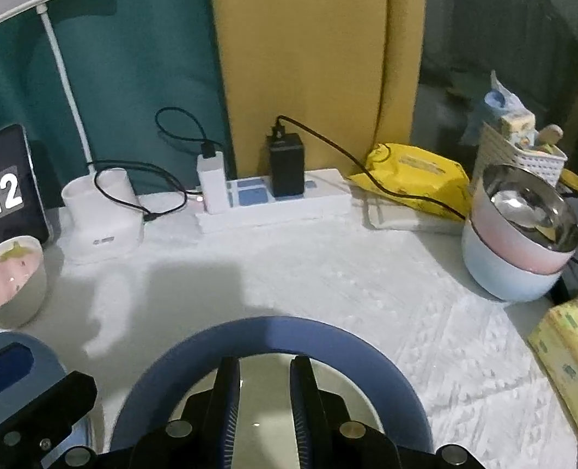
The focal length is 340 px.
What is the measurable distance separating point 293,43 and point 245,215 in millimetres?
204

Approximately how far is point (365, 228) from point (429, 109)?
28.8 centimetres

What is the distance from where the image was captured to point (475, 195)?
28.1cm

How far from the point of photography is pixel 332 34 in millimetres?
310

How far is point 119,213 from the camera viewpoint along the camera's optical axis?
14.82 inches

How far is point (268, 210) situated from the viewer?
0.389 metres

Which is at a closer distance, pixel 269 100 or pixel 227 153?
pixel 269 100

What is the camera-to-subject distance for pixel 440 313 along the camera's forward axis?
0.953ft

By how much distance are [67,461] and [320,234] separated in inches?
13.54

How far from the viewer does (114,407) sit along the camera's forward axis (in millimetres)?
220

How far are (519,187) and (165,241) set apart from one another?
39.7cm

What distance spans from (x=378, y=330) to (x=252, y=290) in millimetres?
125

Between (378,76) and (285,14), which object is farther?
(378,76)

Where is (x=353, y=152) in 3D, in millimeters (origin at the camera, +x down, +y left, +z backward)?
(-109, -85, -430)

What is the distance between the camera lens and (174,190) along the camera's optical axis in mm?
448

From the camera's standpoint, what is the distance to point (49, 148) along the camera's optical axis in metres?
0.382

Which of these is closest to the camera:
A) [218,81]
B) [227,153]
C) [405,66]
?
[405,66]

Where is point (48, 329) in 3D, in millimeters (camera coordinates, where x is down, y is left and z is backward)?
(92, 251, -275)

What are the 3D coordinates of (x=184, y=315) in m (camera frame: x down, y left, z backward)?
(0.075, 0.098, -0.296)

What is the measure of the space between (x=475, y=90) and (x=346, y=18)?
0.392 meters

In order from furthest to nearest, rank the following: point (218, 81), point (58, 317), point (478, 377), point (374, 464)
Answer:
1. point (218, 81)
2. point (58, 317)
3. point (478, 377)
4. point (374, 464)

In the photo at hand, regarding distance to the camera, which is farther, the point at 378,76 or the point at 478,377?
the point at 378,76

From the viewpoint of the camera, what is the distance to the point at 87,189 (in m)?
0.352
